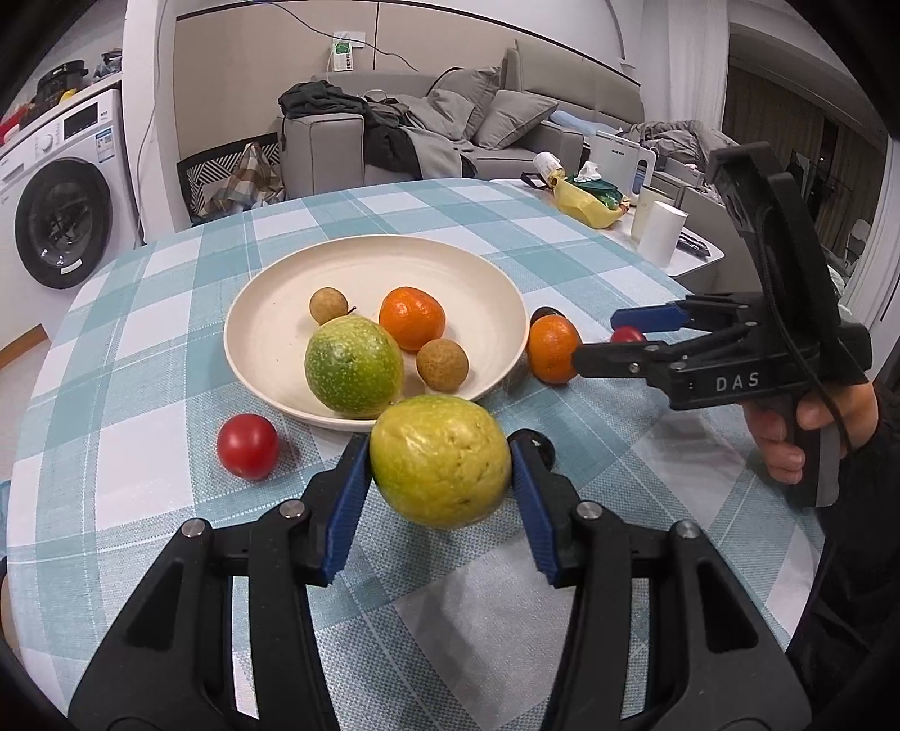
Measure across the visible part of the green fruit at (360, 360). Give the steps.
True size: about 4.7 cm
Edge pixels: (320, 401), (387, 334)
Size in the image = sqrt((387 - 320)^2 + (401 - 334)^2) = 95 px
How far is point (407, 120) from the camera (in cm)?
141.7
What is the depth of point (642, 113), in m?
2.478
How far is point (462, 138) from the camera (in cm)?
153.6
